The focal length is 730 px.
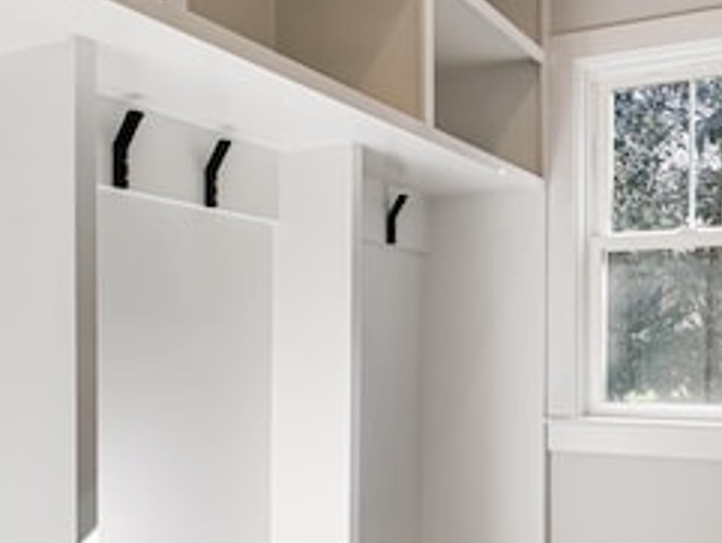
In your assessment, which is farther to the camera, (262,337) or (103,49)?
(262,337)

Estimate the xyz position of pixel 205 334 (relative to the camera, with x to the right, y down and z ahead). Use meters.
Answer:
(-0.33, 0.16, 1.89)

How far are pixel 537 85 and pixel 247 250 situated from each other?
3.47 feet

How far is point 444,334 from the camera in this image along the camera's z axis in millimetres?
2488

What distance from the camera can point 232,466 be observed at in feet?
6.27

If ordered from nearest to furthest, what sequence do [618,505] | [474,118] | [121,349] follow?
[121,349], [618,505], [474,118]

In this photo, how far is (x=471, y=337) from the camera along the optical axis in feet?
7.98

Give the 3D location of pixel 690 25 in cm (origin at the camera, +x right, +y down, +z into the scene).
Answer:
(99, -74, 209)

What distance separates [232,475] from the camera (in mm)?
1911

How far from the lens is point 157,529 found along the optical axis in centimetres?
177

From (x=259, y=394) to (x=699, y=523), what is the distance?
4.26ft

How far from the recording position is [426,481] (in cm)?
248

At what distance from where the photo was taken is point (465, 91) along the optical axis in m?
2.50

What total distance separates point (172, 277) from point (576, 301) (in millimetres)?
1155

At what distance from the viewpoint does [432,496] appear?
96.9 inches

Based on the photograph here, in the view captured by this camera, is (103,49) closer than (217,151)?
Yes

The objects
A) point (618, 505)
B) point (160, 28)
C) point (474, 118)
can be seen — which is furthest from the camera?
point (474, 118)

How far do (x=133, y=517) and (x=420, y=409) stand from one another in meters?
1.03

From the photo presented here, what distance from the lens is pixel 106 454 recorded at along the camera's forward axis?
1705 millimetres

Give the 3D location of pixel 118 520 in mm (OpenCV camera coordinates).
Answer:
(-482, 540, 1716)

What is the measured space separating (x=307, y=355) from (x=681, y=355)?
1.12 m

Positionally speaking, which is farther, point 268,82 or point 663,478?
point 663,478

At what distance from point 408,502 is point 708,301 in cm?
119
